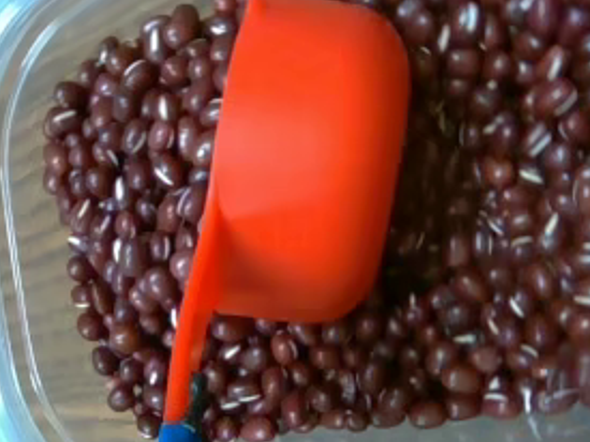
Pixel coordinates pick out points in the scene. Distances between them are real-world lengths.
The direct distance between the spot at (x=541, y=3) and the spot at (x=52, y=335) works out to 4.5 in.
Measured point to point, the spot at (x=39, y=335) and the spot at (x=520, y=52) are 4.4 in apart.
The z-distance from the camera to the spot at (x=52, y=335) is 5.8 in.
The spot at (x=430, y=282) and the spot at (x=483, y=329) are 0.5 in apart.
